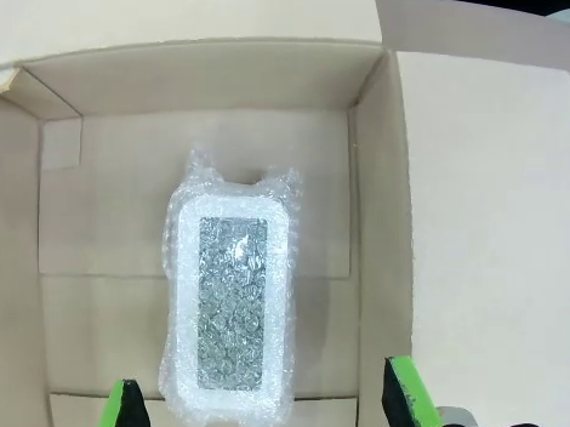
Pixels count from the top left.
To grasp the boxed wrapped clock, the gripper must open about 7.4 cm.
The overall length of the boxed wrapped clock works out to 15.1 cm.
